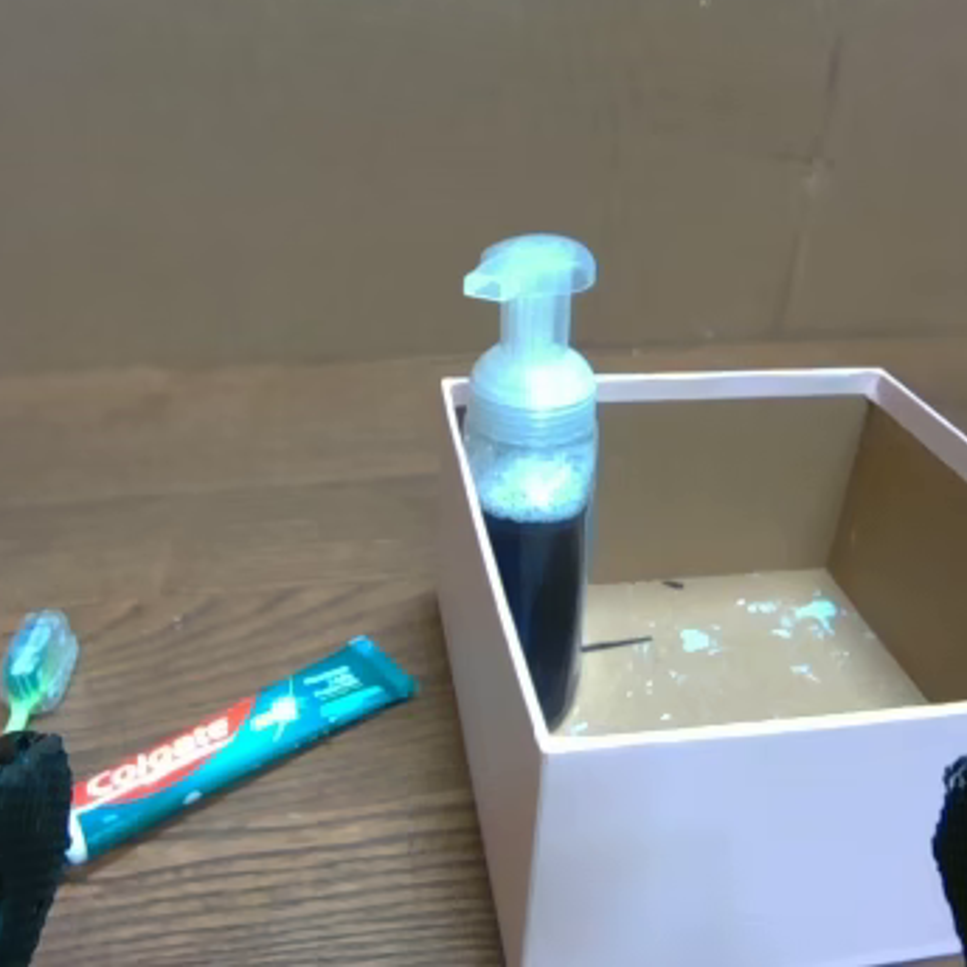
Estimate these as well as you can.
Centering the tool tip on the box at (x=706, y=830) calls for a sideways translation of 4.9 cm to the right.
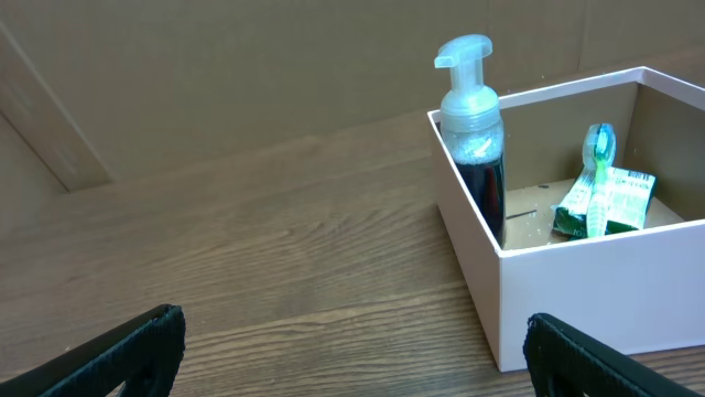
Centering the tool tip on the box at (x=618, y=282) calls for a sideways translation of 13.3 cm to the right.
